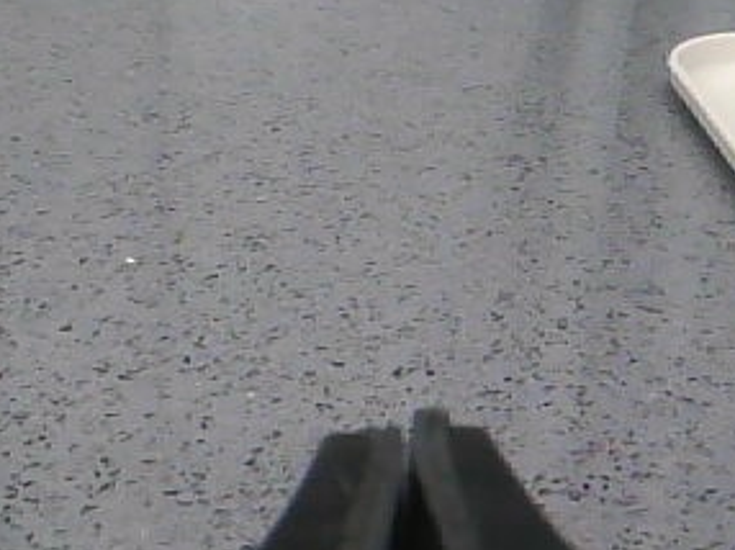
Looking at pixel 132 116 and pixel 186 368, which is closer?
pixel 186 368

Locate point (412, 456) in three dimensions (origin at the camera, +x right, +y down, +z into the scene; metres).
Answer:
(0.004, 0.017, 0.116)

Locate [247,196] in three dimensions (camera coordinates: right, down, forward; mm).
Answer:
(-34, -22, 358)

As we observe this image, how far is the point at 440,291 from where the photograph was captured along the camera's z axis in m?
0.308

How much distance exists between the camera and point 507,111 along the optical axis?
1.373 feet

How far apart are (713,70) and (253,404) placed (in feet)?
0.829

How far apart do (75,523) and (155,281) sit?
0.301 feet

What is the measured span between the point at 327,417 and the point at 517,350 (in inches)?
1.95

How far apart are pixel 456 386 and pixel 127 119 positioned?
0.609 feet

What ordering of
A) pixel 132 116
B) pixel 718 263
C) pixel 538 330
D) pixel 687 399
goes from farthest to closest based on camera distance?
1. pixel 132 116
2. pixel 718 263
3. pixel 538 330
4. pixel 687 399

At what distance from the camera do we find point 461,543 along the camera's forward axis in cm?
9.4

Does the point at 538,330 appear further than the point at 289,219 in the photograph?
No

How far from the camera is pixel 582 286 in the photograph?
0.310m

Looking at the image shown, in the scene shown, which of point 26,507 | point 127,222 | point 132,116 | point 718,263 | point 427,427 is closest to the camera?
point 427,427

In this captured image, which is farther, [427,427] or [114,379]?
[114,379]

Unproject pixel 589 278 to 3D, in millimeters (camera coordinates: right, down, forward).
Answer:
(55, 1, 313)

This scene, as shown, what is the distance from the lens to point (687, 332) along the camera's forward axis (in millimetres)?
290

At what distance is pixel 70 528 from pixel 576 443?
0.098 metres

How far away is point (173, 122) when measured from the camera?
0.408 metres

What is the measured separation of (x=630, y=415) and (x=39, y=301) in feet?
0.463

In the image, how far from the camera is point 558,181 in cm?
36.7

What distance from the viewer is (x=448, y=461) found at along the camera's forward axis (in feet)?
0.358

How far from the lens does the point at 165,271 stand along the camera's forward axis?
1.040 ft
